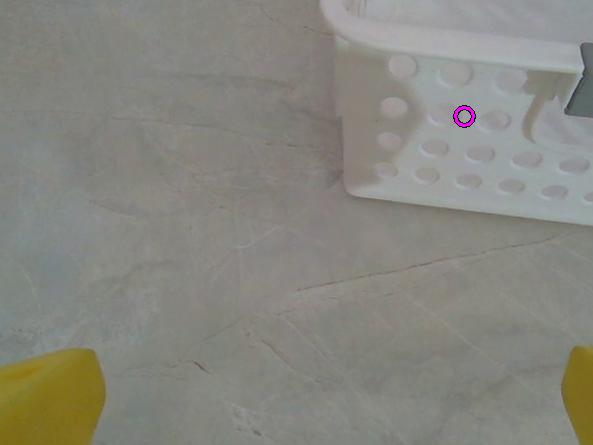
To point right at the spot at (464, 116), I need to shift 1.5 in to the right and 1.4 in up.
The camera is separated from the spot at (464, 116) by 5.1 in.
